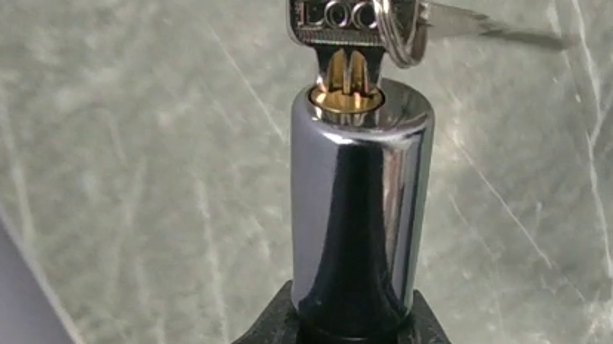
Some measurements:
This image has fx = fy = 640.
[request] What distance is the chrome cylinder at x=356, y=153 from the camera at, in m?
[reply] 0.102 m.
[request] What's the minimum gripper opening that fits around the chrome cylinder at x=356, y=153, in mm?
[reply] 22 mm.
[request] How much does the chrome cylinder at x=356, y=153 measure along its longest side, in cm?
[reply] 3.9 cm.
